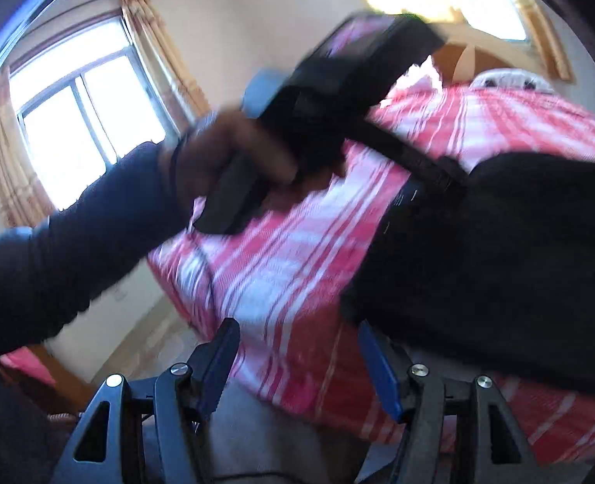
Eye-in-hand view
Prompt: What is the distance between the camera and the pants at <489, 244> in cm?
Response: That's 10.7 centimetres.

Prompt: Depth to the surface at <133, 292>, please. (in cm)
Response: It's about 130.3 centimetres away.

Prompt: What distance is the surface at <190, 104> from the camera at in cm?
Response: About 125.4 centimetres from the camera.

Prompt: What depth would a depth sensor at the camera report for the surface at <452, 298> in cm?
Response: Approximately 10.7 centimetres.

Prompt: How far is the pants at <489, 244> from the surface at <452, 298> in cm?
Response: Straight line: 4.2 centimetres.

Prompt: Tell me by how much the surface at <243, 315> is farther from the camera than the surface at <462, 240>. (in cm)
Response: 6.7 centimetres.

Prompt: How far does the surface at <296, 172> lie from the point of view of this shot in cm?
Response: 12.5 centimetres or so.

